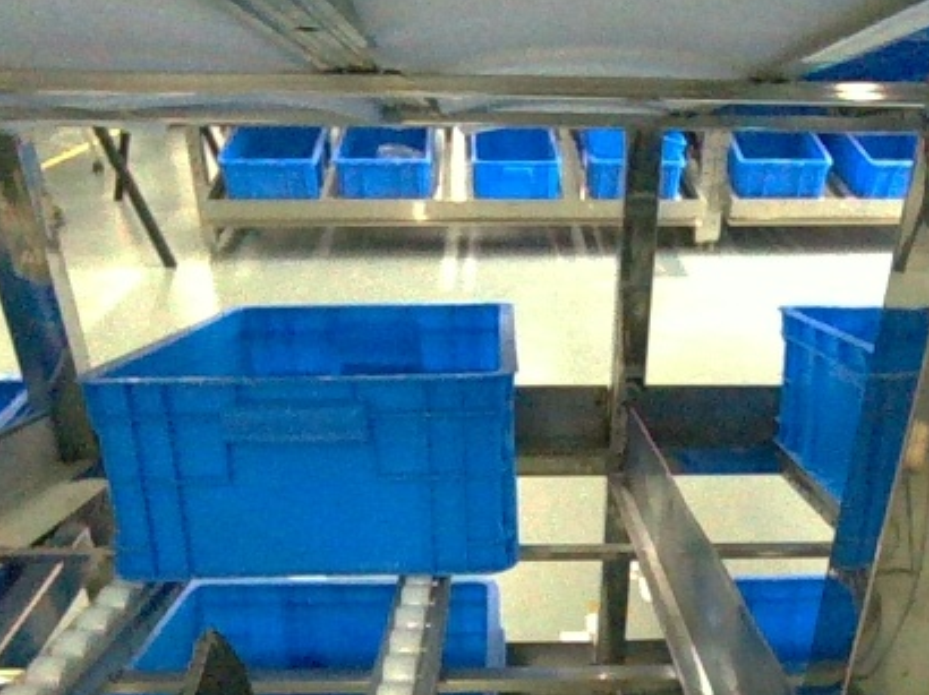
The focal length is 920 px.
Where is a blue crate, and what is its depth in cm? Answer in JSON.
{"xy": [284, 440], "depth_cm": 66.9}
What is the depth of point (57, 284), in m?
0.959
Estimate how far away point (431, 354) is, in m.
1.066
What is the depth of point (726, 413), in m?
1.127
